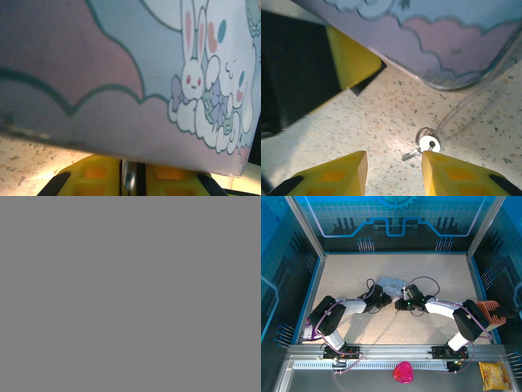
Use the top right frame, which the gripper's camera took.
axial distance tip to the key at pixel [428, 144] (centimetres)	3
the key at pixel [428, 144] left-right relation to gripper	right
